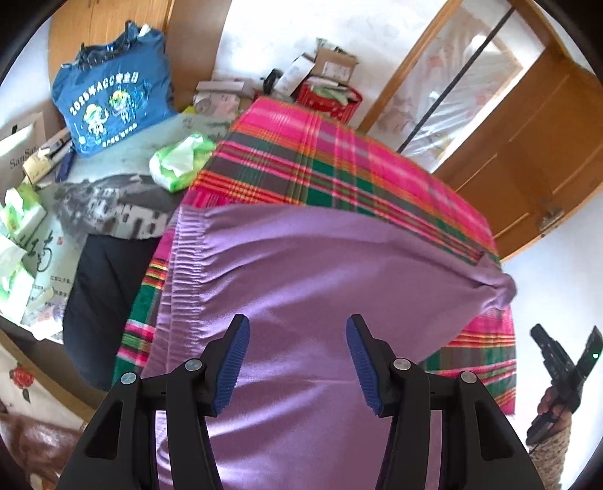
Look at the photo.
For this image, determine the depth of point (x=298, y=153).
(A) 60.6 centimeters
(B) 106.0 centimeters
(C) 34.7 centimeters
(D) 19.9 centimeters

(C) 34.7 centimeters

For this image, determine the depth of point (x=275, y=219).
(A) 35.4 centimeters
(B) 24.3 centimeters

(B) 24.3 centimeters

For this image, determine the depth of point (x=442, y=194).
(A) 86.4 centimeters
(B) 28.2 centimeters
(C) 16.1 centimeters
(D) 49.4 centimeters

(D) 49.4 centimeters

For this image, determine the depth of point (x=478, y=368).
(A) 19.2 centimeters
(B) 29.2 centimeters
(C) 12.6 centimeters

(B) 29.2 centimeters

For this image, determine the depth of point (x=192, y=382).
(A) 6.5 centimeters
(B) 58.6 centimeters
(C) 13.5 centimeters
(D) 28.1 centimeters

(A) 6.5 centimeters

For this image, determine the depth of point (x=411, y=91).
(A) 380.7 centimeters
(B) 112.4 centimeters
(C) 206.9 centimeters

(B) 112.4 centimeters

